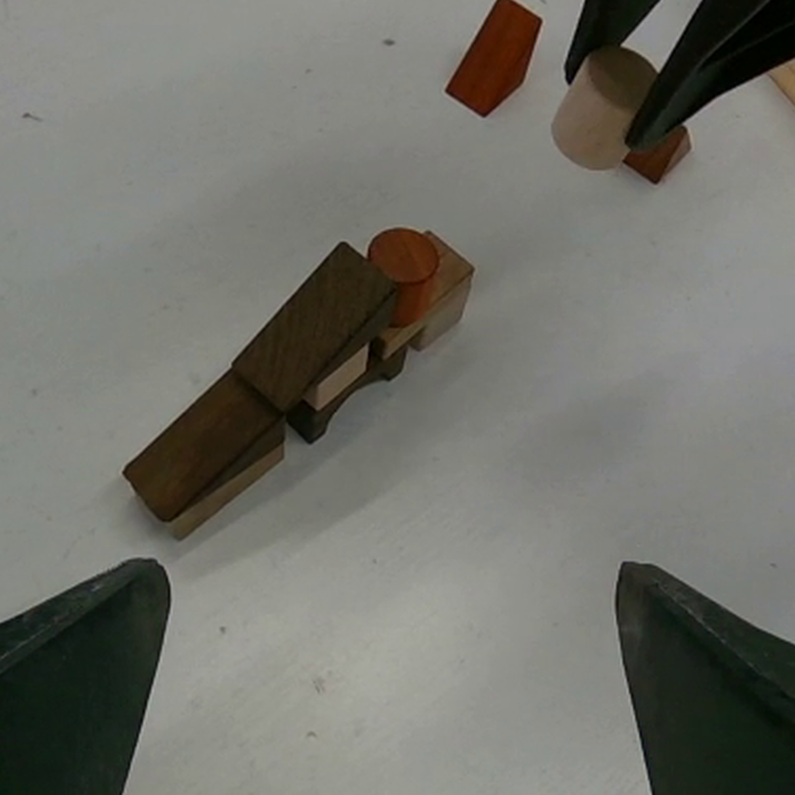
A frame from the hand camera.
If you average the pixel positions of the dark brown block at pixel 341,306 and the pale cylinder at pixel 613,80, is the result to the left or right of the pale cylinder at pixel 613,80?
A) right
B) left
B
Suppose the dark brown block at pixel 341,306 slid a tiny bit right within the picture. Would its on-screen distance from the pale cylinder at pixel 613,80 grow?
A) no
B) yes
A
